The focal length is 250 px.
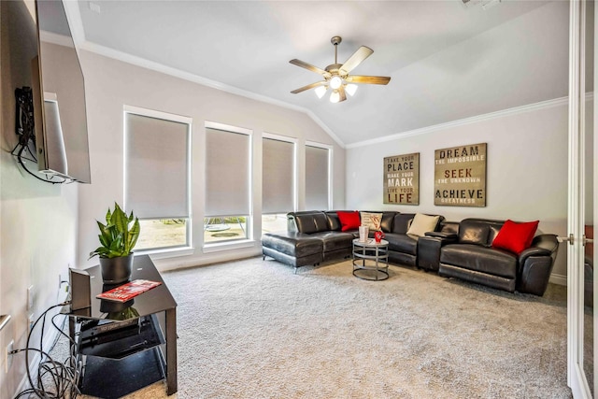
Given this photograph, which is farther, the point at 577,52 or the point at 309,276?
the point at 309,276

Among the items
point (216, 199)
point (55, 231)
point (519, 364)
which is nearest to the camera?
point (519, 364)

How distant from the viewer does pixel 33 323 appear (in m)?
1.61

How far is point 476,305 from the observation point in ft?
9.04

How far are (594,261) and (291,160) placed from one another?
4795 millimetres

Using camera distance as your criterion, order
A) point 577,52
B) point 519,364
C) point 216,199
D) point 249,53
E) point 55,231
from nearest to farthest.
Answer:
point 577,52 → point 519,364 → point 55,231 → point 249,53 → point 216,199

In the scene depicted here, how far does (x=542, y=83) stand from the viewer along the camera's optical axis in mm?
3371

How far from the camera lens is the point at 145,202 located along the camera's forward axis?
3.75 m

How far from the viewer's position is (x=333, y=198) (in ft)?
21.0

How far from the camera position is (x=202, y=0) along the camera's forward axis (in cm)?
253

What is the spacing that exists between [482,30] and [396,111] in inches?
77.0

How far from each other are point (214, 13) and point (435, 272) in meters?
4.50

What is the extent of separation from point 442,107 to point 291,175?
3.09 m

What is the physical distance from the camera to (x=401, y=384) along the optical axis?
1.60 meters

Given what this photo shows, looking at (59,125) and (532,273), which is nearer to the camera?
(59,125)

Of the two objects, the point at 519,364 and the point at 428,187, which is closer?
the point at 519,364

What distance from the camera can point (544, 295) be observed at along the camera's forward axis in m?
3.02

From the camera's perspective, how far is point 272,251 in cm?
432

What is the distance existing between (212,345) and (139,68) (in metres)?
3.90

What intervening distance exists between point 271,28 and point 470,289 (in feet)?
13.2

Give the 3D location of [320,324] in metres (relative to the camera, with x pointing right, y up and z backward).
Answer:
(0.19, -1.16, -2.32)

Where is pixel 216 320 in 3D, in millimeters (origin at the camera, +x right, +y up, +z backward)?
(-786, -1155, -2393)

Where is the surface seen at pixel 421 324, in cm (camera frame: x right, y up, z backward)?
(114, -116, -233)
